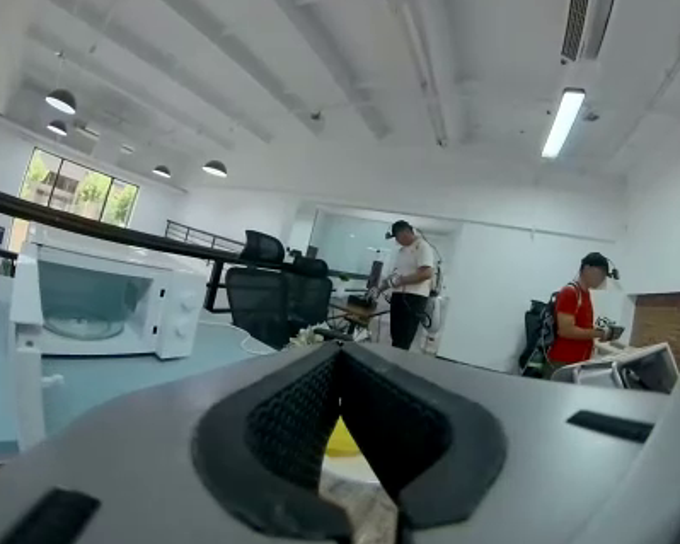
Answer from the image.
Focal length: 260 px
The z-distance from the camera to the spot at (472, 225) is 3.59 metres.
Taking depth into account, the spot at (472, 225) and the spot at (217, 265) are 3.51 metres apart.
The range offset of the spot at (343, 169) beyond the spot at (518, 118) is 2.04 metres.
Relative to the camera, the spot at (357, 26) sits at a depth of 2.02 metres.
